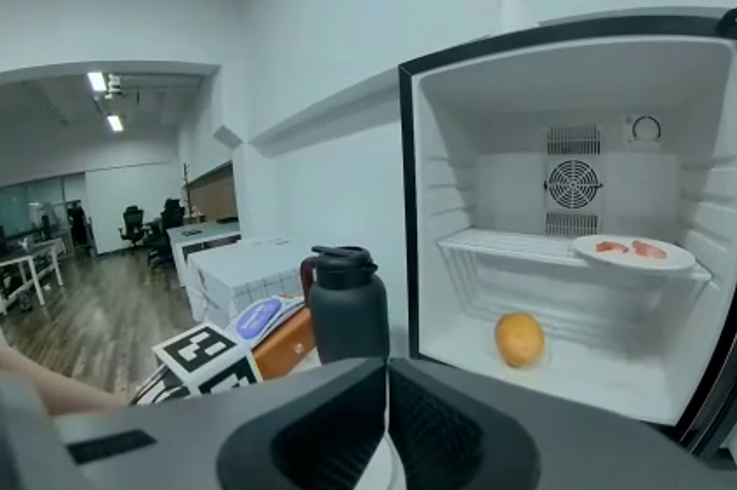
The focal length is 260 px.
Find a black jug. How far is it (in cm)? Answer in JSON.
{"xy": [346, 301], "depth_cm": 39.4}
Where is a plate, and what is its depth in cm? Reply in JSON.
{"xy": [581, 242], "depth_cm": 30.8}
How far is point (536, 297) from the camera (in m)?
0.476
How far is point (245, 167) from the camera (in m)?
1.880
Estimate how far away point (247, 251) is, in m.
1.354
